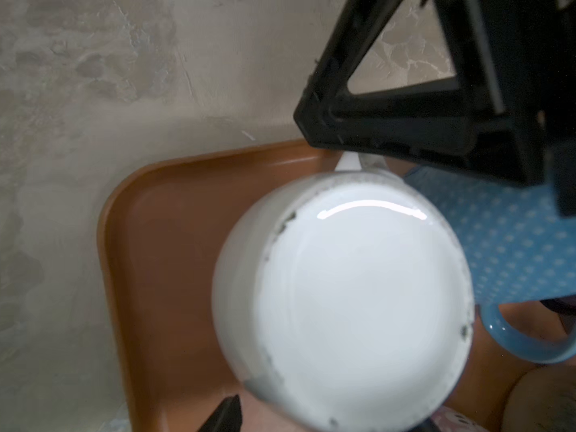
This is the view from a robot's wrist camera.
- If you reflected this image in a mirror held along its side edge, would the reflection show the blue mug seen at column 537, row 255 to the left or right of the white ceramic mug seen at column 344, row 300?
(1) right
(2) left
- 2
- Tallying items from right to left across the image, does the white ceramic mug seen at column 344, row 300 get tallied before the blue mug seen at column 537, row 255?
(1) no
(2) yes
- 1
